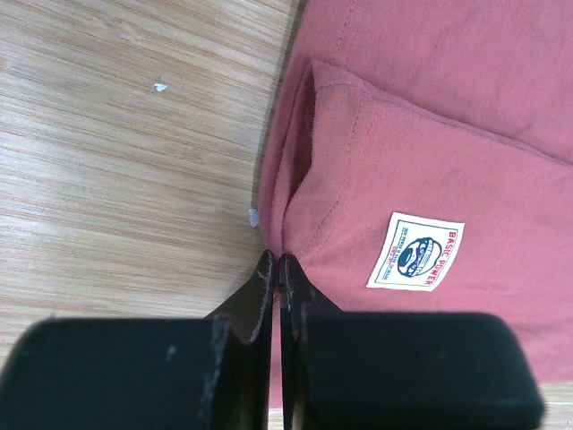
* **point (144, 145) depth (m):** 0.123
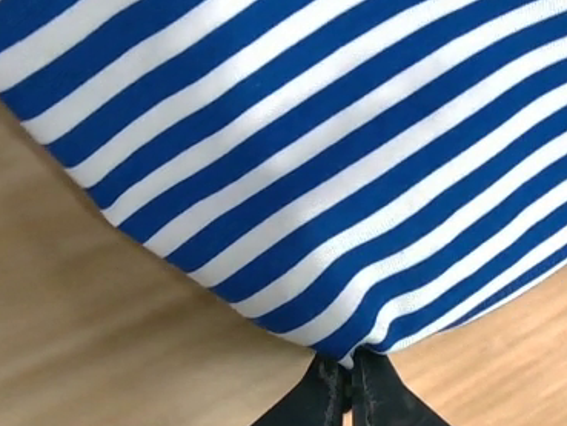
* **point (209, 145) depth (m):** 0.112
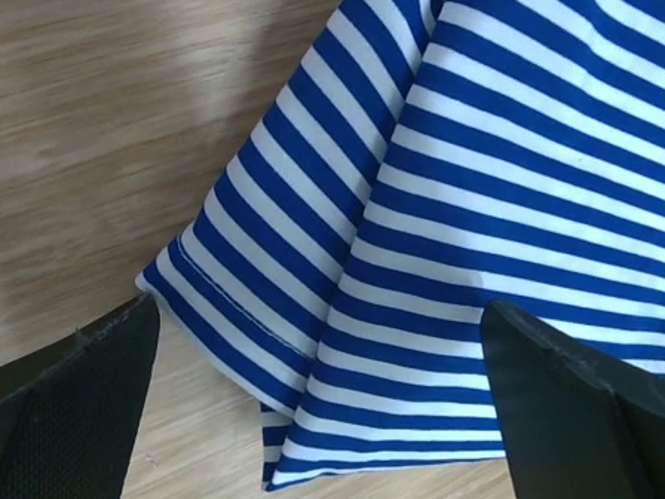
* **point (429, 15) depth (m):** 0.135
